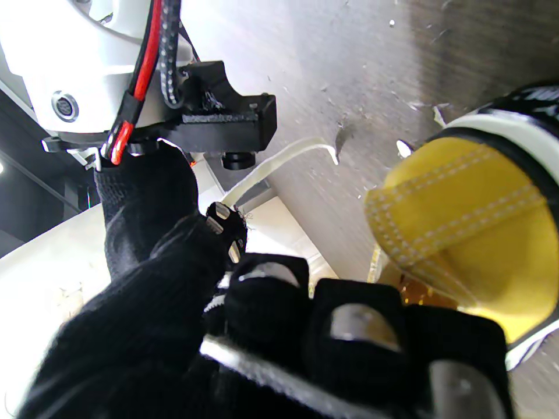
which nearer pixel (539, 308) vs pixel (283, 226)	pixel (539, 308)
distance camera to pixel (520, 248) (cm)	7.5
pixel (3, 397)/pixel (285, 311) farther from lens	pixel (3, 397)
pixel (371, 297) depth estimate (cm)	7.1
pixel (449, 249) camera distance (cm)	7.8
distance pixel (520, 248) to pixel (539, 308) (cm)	1.6
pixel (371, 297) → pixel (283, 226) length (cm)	64.4
